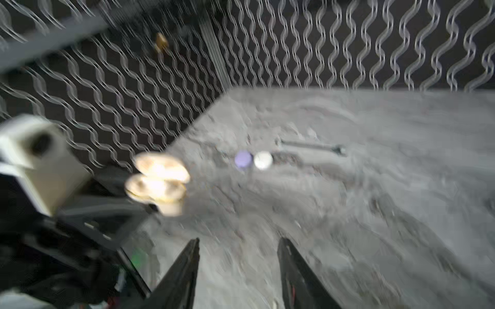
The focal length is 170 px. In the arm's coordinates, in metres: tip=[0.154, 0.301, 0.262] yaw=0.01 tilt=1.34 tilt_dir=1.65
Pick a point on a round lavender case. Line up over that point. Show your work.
Round lavender case: pixel (243, 157)
Where the gripper would land: below the picture
Gap right in the picture: about -0.053 m
Gap up in the picture: about 0.311 m
Picture right, in the arm's axes = (cos(yaw), sin(yaw)) = (cos(0.01), sin(0.01)) = (1.000, 0.010)
Picture up, in the arm's axes = (-sin(yaw), cos(yaw)) = (-0.010, 1.000)
Move = gap right * picture right + gap up * picture up = -0.053 * (1.000, 0.010) + 0.311 * (-0.010, 1.000) = (-0.056, 0.310) m
New position = tip + move = (0.154, 0.301) + (-0.056, 0.310) = (0.098, 0.611) m
Distance to move = sqrt((-0.056)^2 + 0.310^2) = 0.315 m
Lined up before the move (within 0.02 m)? 0.315 >= 0.02, so no
